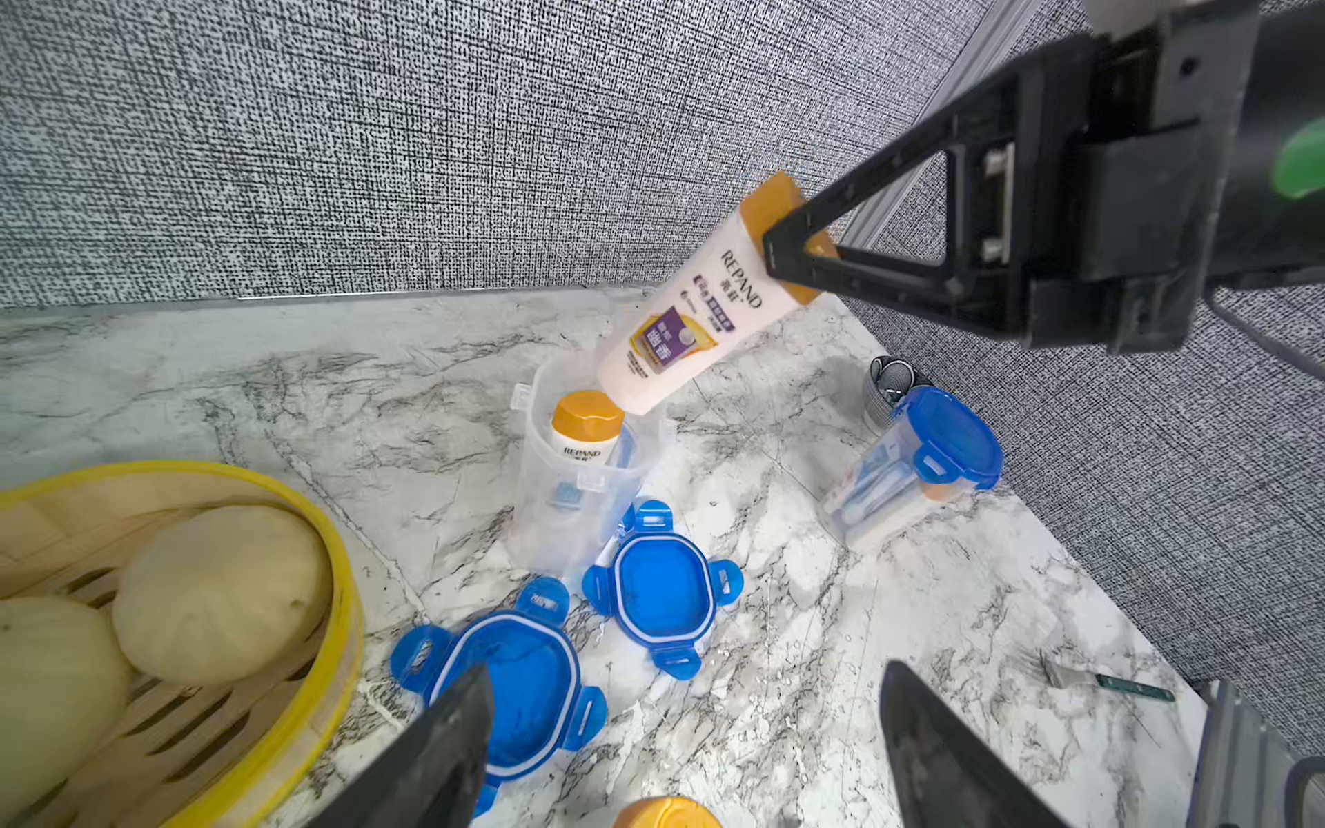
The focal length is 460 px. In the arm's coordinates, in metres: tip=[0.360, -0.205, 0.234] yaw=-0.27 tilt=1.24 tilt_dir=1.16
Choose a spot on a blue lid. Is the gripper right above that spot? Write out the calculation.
Blue lid: at (959, 450)
Where the gripper would land: (522, 803)
Error right in the image: about 0.260 m
Error up in the image: about 0.196 m
Image right, in the arm's axes = (cos(yaw), sin(yaw)) = (cos(-0.27), sin(-0.27)) = (0.964, -0.267)
Image up, in the arm's axes = (-sin(yaw), cos(yaw)) = (0.267, 0.964)
Move = error right * image right + error up * image up = 0.260 * (0.964, -0.267) + 0.196 * (0.267, 0.964) = (0.303, 0.120) m
New position = tip + move = (0.360, -0.205) + (0.303, 0.120) = (0.663, -0.085) m
Distance to move = sqrt(0.303^2 + 0.120^2) = 0.326 m
Lined up (within 0.02 m)? 0.326 >= 0.02, so no
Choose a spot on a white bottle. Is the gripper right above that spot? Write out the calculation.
White bottle: at (586, 418)
Where the gripper would land: (522, 803)
Error right in the image: about -0.017 m (measured parallel to the ground, though from here the point appears right of the landing spot)
Error up in the image: about 0.133 m
Image right, in the arm's axes = (cos(yaw), sin(yaw)) = (cos(-0.27), sin(-0.27)) = (0.964, -0.267)
Image up, in the arm's axes = (-sin(yaw), cos(yaw)) = (0.267, 0.964)
Move = error right * image right + error up * image up = -0.017 * (0.964, -0.267) + 0.133 * (0.267, 0.964) = (0.019, 0.133) m
New position = tip + move = (0.360, -0.205) + (0.019, 0.133) = (0.379, -0.072) m
Distance to move = sqrt(0.019^2 + 0.133^2) = 0.134 m
Lined up (within 0.02 m)? 0.134 >= 0.02, so no
